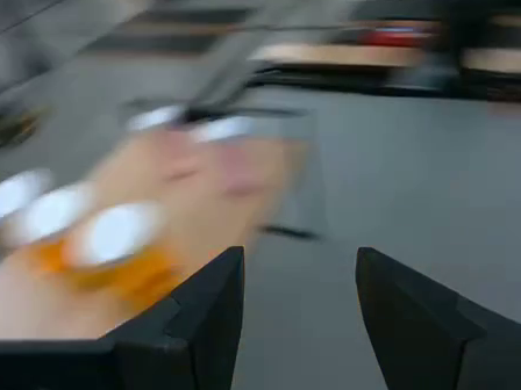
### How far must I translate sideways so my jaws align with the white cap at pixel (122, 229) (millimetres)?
95 left

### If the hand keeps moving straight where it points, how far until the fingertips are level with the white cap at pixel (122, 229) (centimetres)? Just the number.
10.4

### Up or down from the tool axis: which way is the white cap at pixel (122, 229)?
down

